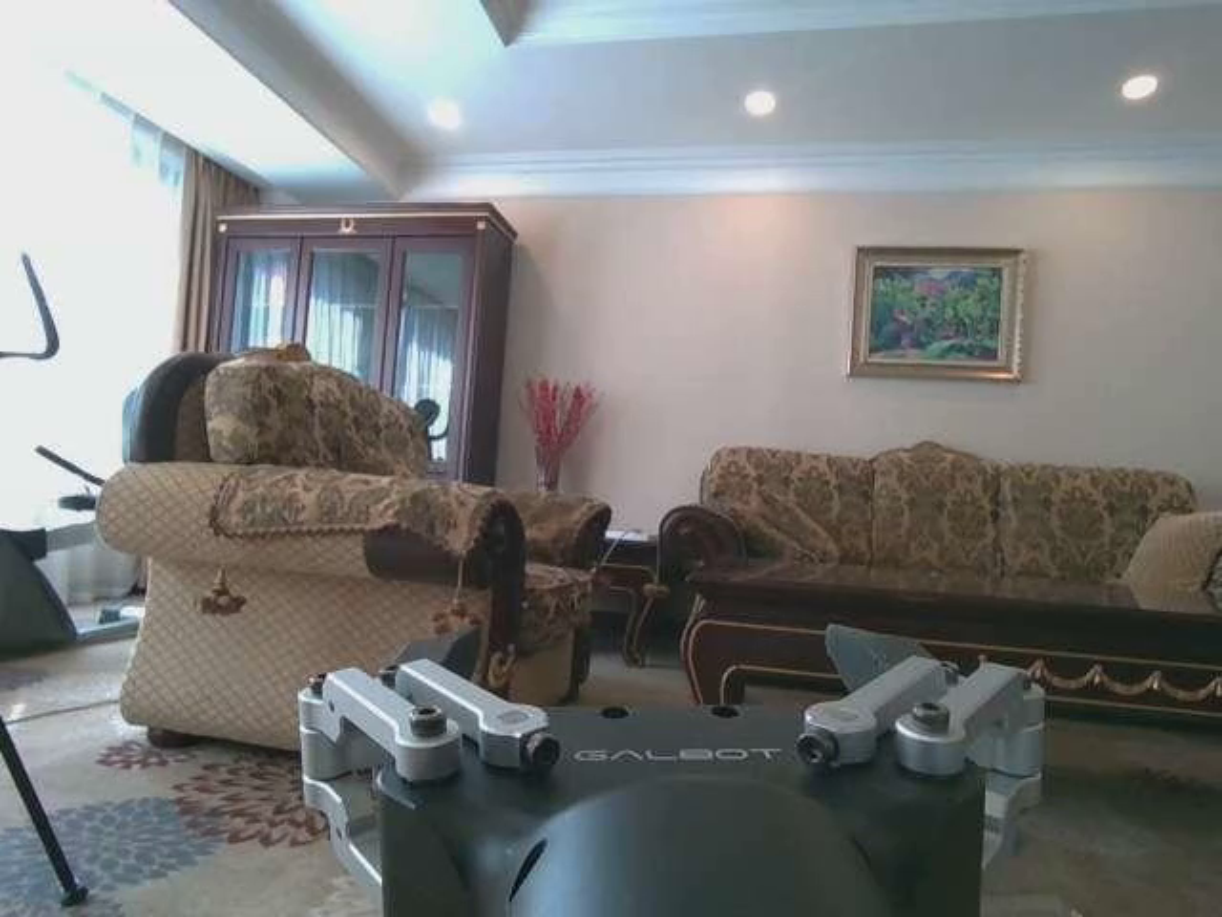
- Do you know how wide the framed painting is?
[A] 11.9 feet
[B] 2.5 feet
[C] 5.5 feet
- B
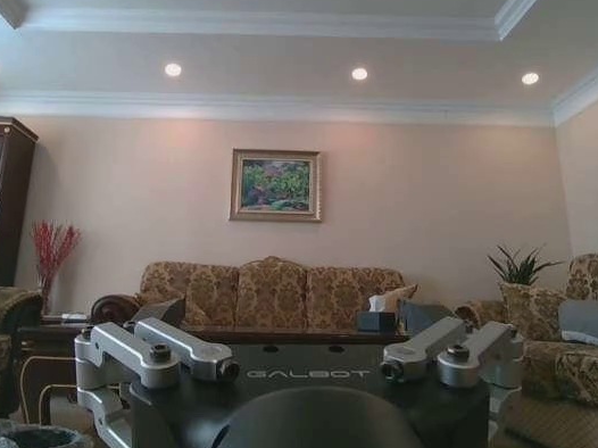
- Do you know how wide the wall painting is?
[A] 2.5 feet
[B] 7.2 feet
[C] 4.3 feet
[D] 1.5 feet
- A
